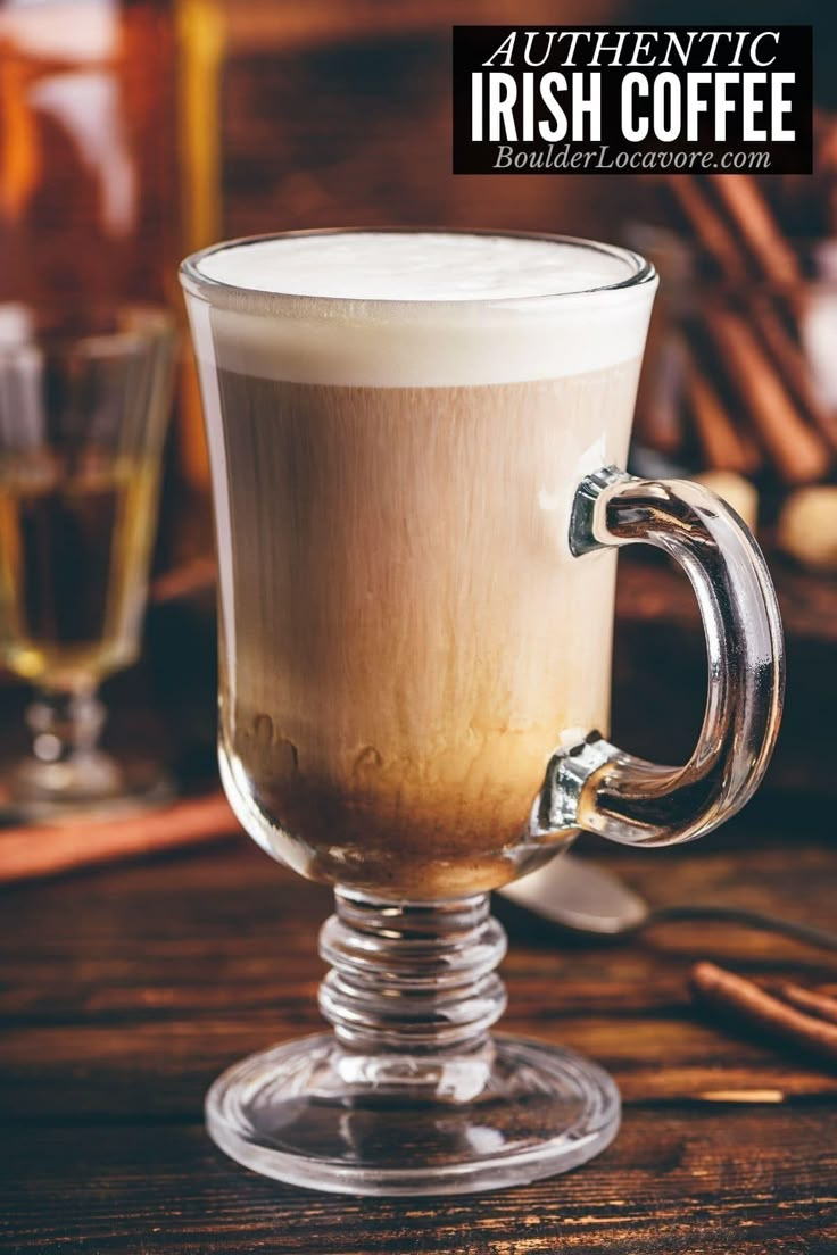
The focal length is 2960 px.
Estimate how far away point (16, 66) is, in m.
0.69
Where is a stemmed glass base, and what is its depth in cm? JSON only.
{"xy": [413, 1071], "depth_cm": 48.6}
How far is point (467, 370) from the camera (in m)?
0.43
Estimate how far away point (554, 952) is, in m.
0.55
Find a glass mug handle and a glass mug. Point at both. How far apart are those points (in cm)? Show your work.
Glass mug handle: at (729, 651), depth ≈ 44.4 cm
Glass mug: at (446, 667), depth ≈ 44.9 cm
Gap in the image plane ≈ 4.3 cm
Depth gap = 44.9 − 44.4 = 0.5 cm
Distance = √(gap in the image plane² + depth gap²) = √(4.3² + 0.5²) = 4.3 cm
